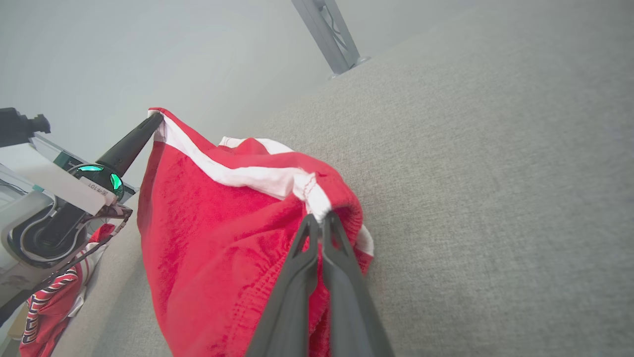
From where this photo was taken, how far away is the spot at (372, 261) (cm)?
around 13.5 centimetres

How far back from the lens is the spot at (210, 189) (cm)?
around 21.6 centimetres

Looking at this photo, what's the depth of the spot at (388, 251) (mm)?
around 132 millimetres

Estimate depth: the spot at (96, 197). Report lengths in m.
around 0.212 metres

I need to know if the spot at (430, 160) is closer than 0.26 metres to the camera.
yes

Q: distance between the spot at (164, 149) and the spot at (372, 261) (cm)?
around 25.5 centimetres

